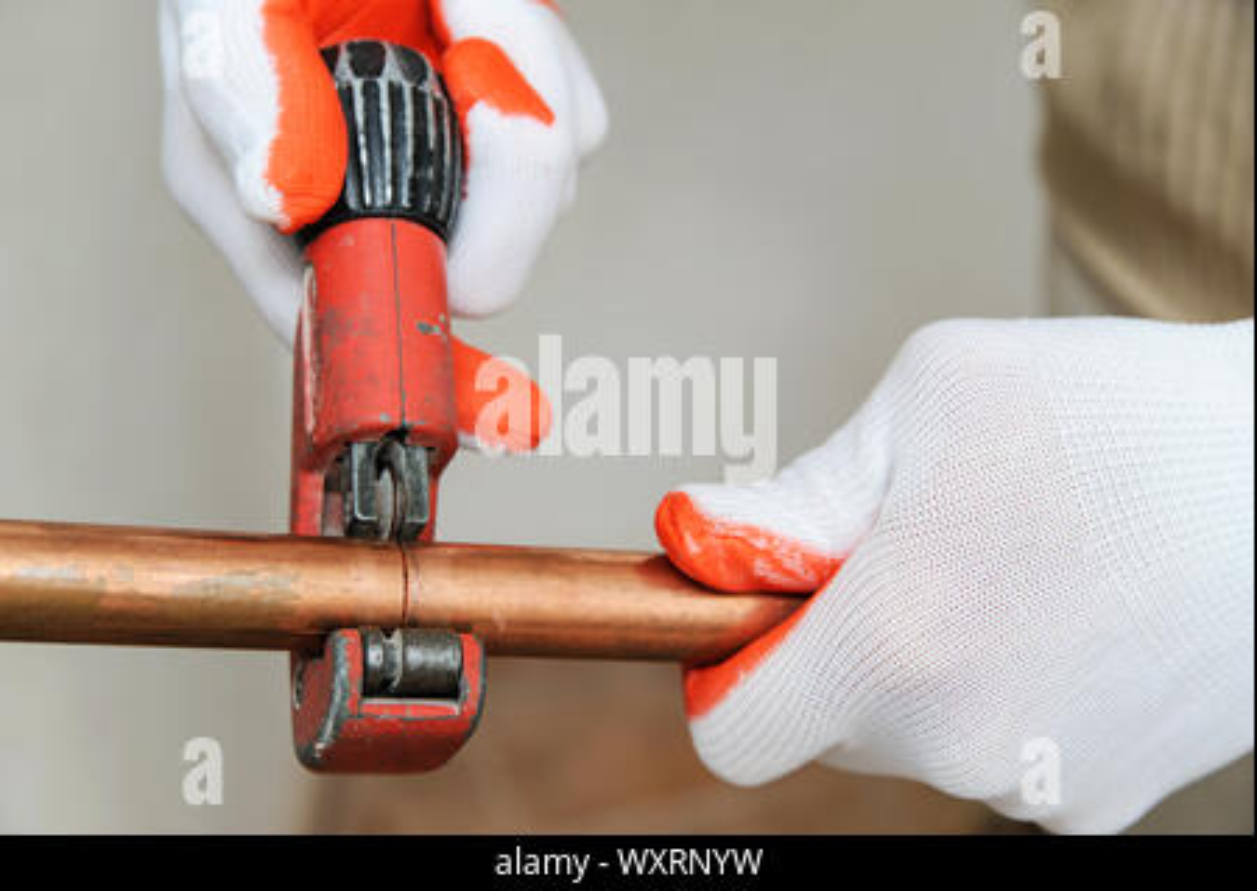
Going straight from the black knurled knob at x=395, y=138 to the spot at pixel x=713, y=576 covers eleven centimetres.
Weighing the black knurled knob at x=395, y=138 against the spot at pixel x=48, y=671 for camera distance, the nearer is the black knurled knob at x=395, y=138.
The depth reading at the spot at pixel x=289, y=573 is forty-five centimetres.
